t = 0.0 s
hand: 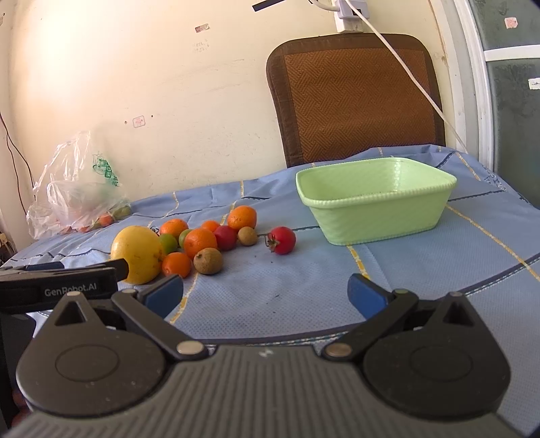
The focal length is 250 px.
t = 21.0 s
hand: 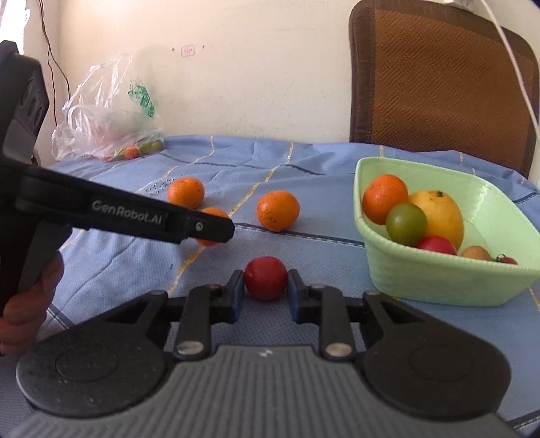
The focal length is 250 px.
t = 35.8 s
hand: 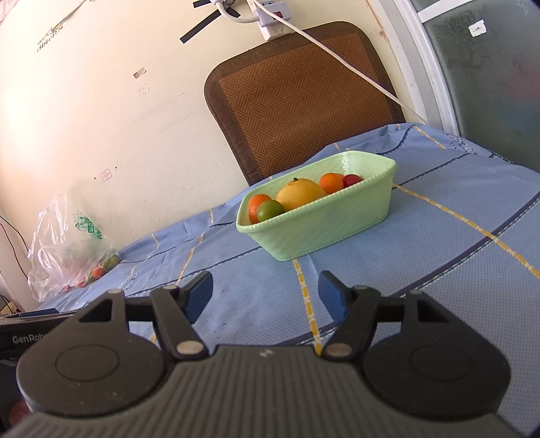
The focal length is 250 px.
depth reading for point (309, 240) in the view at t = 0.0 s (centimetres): 27
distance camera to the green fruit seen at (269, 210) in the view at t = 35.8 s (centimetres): 25
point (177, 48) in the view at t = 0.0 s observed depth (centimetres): 44
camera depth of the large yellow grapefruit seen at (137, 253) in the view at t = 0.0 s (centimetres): 22
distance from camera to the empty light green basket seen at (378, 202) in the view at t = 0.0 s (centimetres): 20
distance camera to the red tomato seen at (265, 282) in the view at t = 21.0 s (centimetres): 13
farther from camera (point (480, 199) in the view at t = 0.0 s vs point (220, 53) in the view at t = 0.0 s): point (220, 53) in the view at t = 0.0 s
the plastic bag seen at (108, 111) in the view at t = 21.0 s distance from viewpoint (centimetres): 41
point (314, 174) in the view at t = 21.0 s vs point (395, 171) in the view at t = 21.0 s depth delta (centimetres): 10
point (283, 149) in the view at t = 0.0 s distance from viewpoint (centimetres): 51
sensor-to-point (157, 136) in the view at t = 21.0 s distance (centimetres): 51
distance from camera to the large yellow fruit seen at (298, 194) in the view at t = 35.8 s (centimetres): 26
